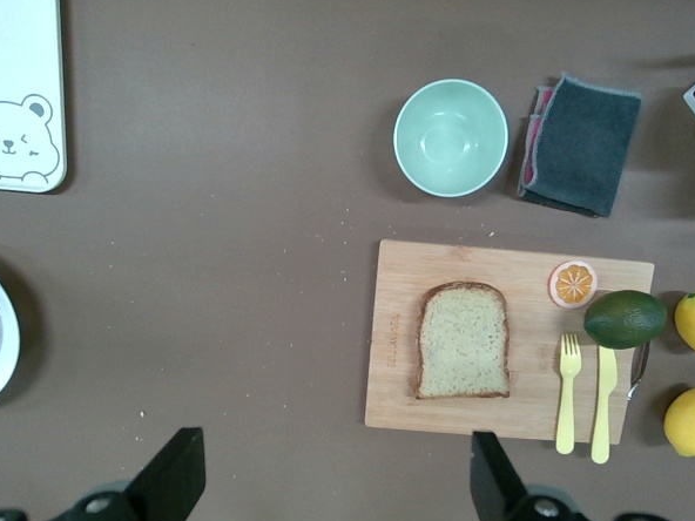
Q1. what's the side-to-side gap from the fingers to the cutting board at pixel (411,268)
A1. right by 62mm

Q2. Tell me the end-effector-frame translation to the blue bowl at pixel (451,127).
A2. right by 105mm, up by 187mm, forward by 373mm

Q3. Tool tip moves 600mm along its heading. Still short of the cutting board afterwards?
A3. no

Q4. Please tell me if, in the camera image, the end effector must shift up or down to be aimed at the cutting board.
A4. up

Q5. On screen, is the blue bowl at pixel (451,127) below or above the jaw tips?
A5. above

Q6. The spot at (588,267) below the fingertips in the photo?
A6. no

